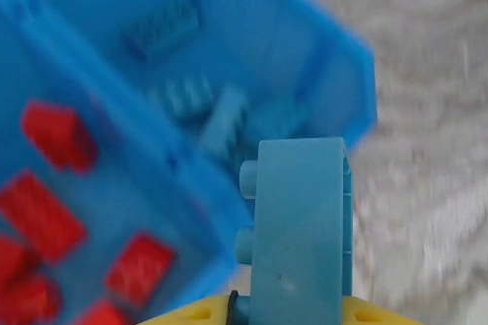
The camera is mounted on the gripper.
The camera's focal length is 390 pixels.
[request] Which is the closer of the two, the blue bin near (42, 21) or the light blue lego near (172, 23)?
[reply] The blue bin.
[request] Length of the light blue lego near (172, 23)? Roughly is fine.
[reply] 7 cm.
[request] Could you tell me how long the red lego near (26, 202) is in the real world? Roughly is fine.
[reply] 7 cm.
